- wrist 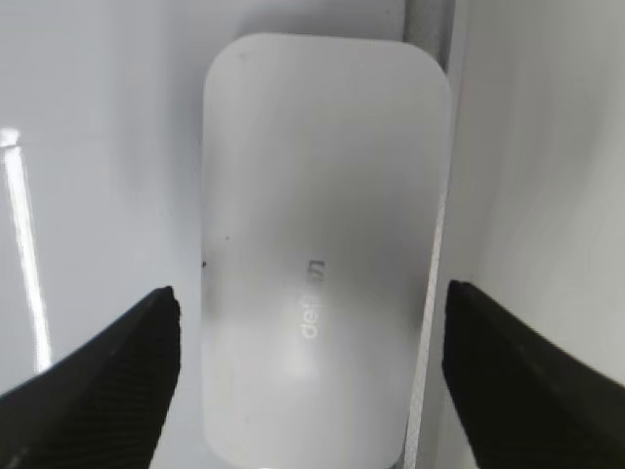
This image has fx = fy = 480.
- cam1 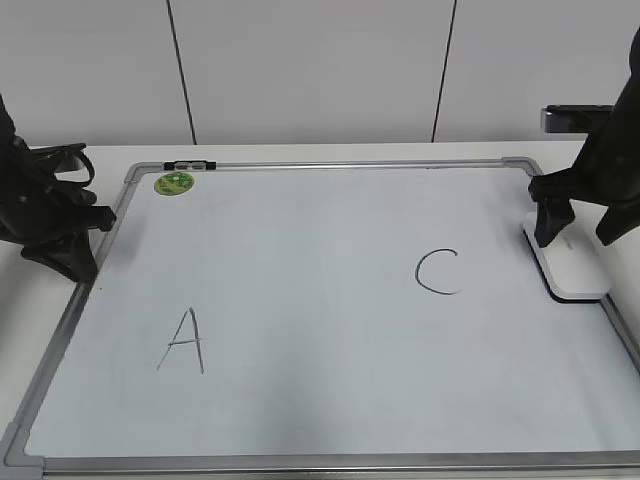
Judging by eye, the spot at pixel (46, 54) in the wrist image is 15.0 cm from the camera.
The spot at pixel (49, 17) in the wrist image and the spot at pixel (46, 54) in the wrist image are 1.1 cm apart.
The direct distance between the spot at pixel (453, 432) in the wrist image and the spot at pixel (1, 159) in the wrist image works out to 19.2 cm.
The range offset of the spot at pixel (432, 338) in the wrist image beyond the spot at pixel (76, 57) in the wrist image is 2.9 cm.
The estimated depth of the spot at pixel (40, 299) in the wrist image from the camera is 17.5 cm.
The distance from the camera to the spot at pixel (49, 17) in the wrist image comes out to 14.7 cm.
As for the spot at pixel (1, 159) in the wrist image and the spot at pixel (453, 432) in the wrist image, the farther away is the spot at pixel (453, 432) in the wrist image.
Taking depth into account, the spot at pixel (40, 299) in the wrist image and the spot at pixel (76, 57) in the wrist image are 8.7 cm apart.
